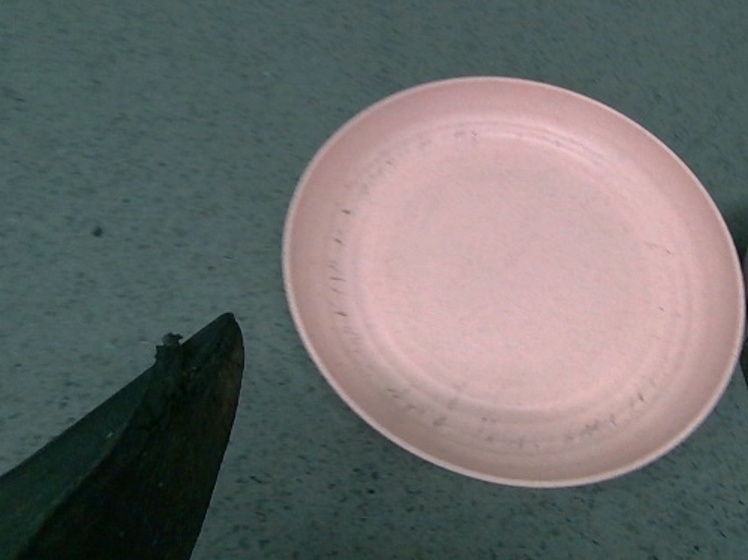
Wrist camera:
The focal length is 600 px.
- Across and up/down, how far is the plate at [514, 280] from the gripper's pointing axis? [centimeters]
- Right 3 cm, down 11 cm
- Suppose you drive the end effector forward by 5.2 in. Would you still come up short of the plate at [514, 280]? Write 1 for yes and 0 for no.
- 1
